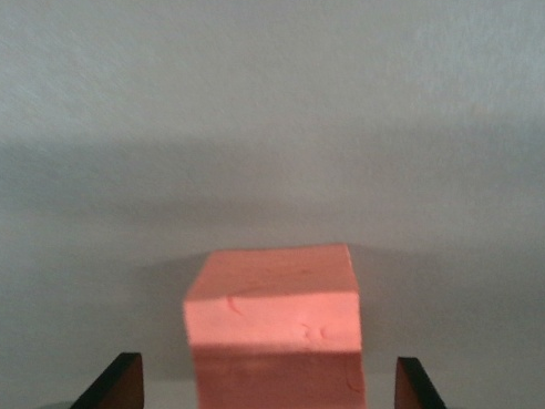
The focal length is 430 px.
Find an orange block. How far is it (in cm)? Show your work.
Position in the image: (273, 314)
Edges: (191, 353), (360, 341)
Size in the image = √((360 - 191)² + (353 - 341)²) = 169 px
Actual size ≈ 5.8 cm
Depth = focal length · actual size / size in the image = 430 · 5.8 / 169 = 14.8 cm
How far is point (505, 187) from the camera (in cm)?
19.0
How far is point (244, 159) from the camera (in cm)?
18.8
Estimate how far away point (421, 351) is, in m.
0.209
